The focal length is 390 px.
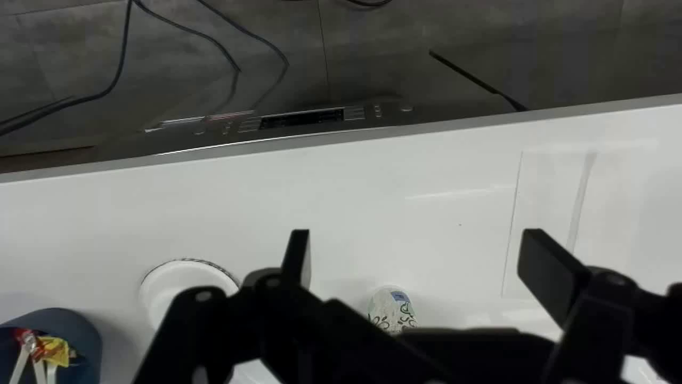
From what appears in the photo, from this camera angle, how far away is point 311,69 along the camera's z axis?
1.322 metres

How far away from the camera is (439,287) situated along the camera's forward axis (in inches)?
22.79

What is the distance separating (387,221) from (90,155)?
420mm

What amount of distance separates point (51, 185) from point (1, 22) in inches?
46.62

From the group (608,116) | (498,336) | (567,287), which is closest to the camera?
(498,336)

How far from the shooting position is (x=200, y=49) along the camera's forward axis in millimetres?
1296

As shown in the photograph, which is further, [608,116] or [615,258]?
[615,258]

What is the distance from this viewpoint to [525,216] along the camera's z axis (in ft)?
1.726

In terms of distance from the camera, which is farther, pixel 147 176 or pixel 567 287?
pixel 147 176

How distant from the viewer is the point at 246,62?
4.310 feet

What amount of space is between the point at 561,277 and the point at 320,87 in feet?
4.224

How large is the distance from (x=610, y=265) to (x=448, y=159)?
30.3 centimetres

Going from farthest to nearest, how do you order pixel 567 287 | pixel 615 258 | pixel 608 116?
pixel 615 258 → pixel 608 116 → pixel 567 287

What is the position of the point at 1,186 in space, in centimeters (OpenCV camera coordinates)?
(-44.1, -1.0, 50.5)

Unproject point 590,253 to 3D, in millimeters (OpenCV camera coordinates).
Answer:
(349, 85, 554)

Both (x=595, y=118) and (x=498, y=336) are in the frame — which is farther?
(x=595, y=118)

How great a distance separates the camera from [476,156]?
486 millimetres

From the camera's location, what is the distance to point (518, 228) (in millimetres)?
535

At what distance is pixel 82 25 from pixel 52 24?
9.7 centimetres

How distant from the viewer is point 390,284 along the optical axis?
575 mm

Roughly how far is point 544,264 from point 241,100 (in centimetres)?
134.8

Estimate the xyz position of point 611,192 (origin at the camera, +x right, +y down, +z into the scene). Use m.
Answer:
(0.349, -0.002, 0.510)

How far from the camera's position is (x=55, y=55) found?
1.308m
